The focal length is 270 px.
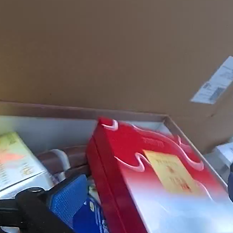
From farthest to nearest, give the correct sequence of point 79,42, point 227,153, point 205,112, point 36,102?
point 227,153 → point 205,112 → point 36,102 → point 79,42

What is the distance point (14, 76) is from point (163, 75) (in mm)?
170

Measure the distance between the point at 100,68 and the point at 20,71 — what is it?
0.250 feet

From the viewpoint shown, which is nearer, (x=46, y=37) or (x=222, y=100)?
(x=46, y=37)

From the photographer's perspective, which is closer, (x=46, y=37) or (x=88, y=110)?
(x=46, y=37)

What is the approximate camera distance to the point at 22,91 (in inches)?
8.48

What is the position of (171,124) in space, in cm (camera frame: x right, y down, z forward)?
(7.5, 1.1, 36.5)

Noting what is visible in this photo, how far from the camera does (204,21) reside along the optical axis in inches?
10.31

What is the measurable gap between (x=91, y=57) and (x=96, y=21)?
35mm

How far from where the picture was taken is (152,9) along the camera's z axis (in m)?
0.218

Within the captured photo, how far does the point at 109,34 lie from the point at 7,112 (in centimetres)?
11.0

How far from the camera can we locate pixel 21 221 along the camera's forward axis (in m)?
0.087

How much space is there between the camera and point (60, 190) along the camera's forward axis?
0.112 metres

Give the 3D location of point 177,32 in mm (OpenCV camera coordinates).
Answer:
(60, -86, 257)

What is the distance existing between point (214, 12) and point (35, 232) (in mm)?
270

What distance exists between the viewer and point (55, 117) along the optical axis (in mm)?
253

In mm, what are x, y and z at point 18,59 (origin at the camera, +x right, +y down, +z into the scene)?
(-76, -43, 191)

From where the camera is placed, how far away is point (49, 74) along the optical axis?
0.717ft

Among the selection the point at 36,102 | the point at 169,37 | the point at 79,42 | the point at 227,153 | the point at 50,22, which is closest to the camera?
the point at 50,22

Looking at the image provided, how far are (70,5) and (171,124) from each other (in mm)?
234

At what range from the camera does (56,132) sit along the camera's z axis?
262 mm

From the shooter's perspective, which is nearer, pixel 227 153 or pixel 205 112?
pixel 205 112

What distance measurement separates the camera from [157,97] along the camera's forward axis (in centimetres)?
32.9
